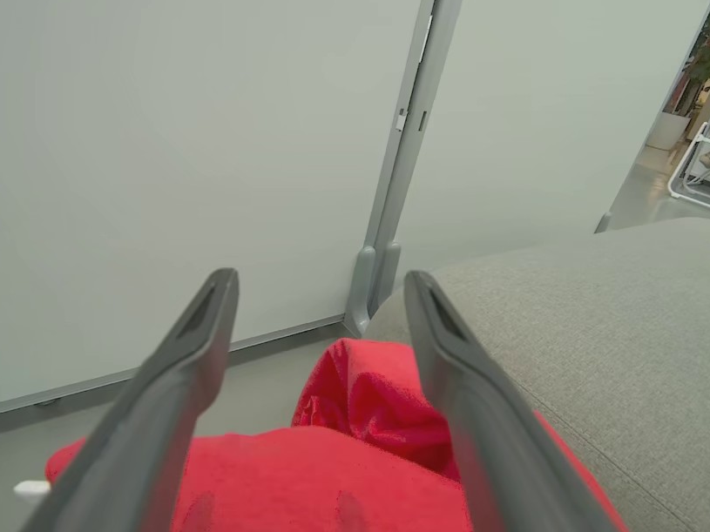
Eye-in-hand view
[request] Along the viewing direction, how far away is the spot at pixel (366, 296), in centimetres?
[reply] 87
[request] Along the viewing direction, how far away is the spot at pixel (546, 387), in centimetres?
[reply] 43
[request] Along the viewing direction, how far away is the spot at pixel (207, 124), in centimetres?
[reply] 52
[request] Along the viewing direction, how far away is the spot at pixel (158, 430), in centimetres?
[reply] 7
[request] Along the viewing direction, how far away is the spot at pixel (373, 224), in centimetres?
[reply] 81
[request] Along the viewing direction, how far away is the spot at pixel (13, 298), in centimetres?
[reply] 48
